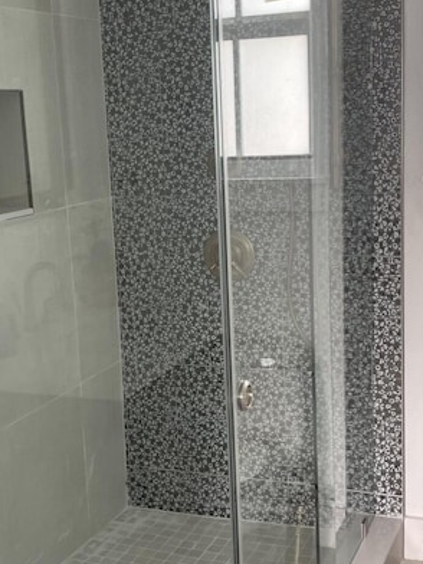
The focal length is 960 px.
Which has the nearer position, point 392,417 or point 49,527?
point 49,527

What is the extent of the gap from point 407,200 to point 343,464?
80cm

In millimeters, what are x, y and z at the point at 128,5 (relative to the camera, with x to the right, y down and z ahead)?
(-158, -528, 1831)

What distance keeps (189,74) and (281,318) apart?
58 cm

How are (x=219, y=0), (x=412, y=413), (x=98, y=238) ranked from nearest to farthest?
1. (x=219, y=0)
2. (x=98, y=238)
3. (x=412, y=413)

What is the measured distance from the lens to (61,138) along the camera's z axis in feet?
6.42

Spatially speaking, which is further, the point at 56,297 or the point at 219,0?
the point at 56,297

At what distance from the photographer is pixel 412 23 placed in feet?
9.13

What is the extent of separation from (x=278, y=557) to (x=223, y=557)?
0.71 feet

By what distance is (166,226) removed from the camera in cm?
189

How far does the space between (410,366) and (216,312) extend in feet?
4.24

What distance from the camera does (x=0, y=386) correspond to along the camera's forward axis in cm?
209

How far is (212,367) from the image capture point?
6.06 feet

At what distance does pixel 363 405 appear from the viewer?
2896 mm

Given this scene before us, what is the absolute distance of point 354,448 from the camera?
9.63 feet

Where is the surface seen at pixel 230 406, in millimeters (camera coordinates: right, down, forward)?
(36, 232, 1795)

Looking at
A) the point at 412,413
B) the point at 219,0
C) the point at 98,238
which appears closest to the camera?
the point at 219,0

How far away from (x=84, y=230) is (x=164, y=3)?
0.50m

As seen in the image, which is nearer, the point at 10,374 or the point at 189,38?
the point at 189,38

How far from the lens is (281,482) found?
207 centimetres

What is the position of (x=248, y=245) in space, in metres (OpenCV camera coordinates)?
(0.07, -0.07, 1.85)

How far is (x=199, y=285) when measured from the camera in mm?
1861

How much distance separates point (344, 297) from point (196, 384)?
3.08 feet
